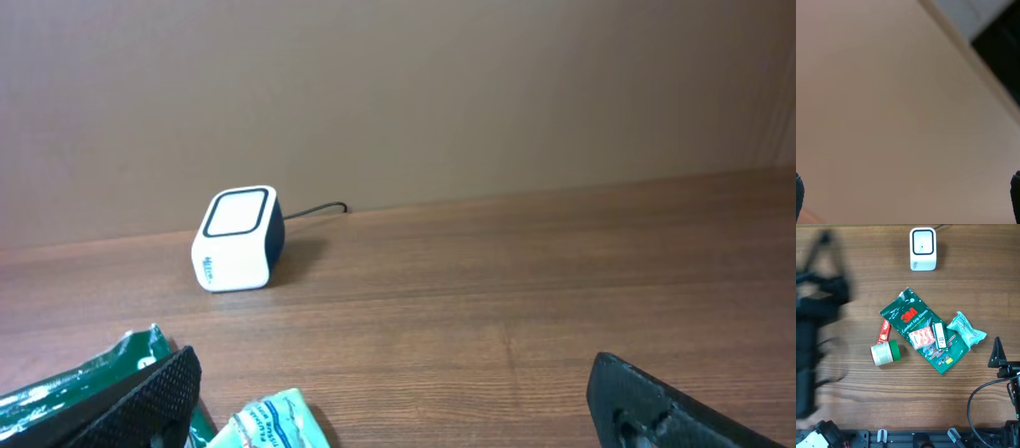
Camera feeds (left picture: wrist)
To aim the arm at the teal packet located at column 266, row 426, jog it 80 millimetres left and 150 millimetres down.
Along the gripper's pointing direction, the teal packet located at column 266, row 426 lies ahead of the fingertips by 103 millimetres.
